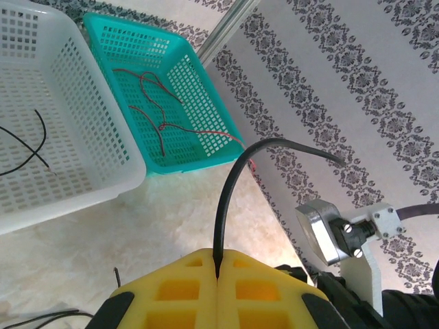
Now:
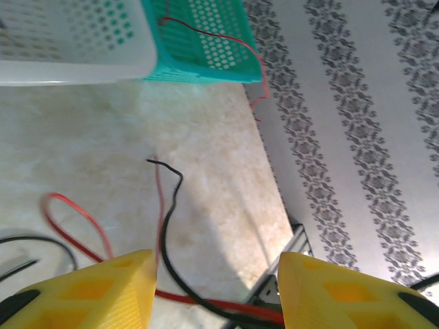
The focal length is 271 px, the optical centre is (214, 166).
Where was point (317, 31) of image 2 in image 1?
[293, 101]
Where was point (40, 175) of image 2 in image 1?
[77, 265]
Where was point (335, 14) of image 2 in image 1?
[303, 86]
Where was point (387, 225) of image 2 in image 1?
[404, 264]
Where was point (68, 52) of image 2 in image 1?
[92, 173]
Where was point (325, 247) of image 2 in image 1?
hidden
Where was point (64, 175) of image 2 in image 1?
[93, 262]
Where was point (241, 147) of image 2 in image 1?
[245, 209]
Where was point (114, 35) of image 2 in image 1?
[118, 158]
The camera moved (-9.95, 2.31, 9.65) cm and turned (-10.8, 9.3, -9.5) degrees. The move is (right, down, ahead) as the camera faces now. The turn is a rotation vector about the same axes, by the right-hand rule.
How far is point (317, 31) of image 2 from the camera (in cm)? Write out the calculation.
Same point in image 1: (293, 101)
Lens distortion: small
Without the rotation = (293, 101) rotated by (10.8, -9.3, 9.5) degrees = (264, 59)
Shift in x = 264 - 317 = -53 px
Pixels from centre = 264 - 214 = 50 px
Depth = (focal length * move right - pixels from centre * move ahead) / shift = (271 * (-9.95) - 50 * 9.65) / (-53) = (-2696.45 - 482.5) / (-53) = -3178.95 / (-53) = 60.0 cm
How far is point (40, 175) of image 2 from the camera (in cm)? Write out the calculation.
Same point in image 1: (77, 265)
Lens distortion: small
Without the rotation = (77, 265) rotated by (10.8, -9.3, 9.5) degrees = (12, 189)
Shift in x = 12 - 40 = -28 px
Pixels from centre = 12 - 214 = -202 px
Depth = (focal length * move right - pixels from centre * move ahead) / shift = (271 * (-9.95) - (-202) * 9.65) / (-28) = (-2696.45 - (-1949.3)) / (-28) = -747.15 / (-28) = 26.7 cm
